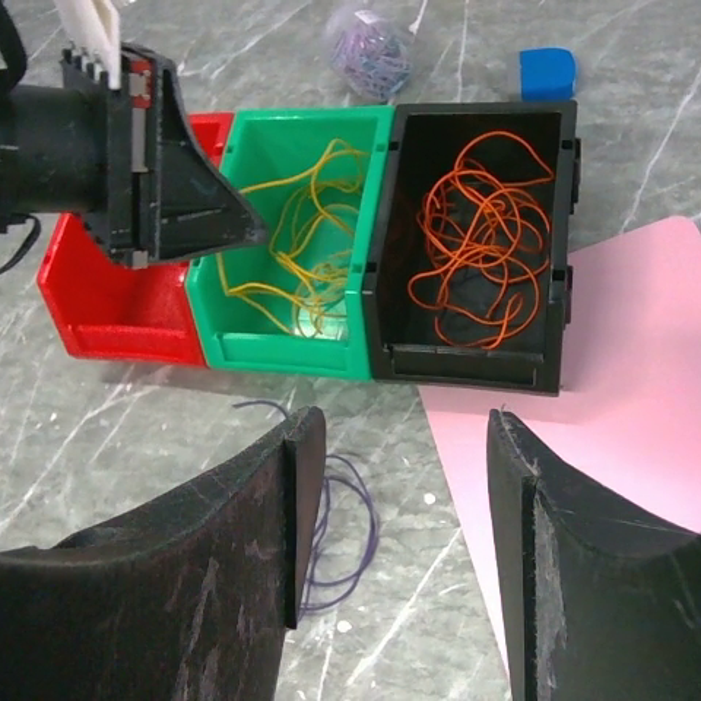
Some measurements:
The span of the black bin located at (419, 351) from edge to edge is 11.8 centimetres.
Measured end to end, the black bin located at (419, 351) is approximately 18.2 centimetres.
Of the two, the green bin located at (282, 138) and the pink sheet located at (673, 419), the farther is the green bin.
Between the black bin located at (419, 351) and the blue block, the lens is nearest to the black bin.
